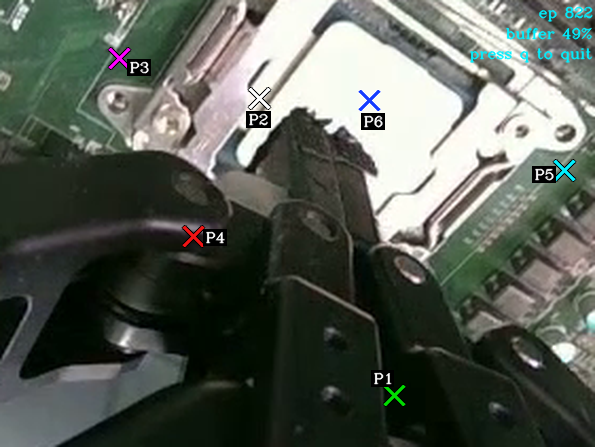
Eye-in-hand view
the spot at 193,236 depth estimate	4.2 inches.
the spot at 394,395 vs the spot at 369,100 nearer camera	The spot at 394,395.
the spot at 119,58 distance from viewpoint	7.6 inches.
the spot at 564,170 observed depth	8.5 inches.
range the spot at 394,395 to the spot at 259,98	4.1 inches.
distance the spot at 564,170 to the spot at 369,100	2.2 inches.
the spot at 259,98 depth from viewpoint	7.6 inches.
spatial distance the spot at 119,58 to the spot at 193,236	3.9 inches.
